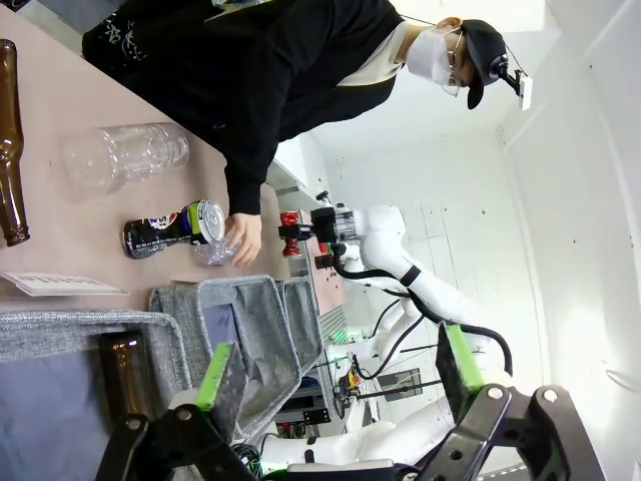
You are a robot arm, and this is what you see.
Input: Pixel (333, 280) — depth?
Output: It's roughly 244 centimetres from the lens.
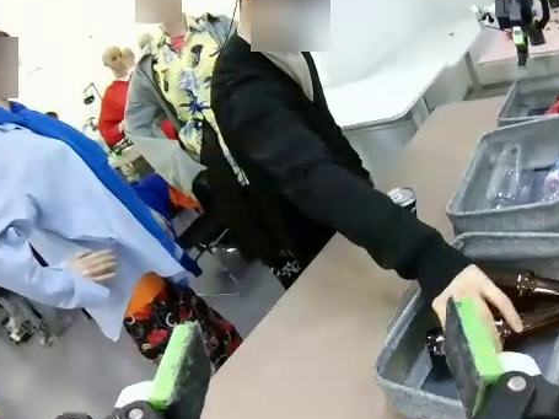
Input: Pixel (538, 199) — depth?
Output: It's roughly 71 centimetres from the lens.
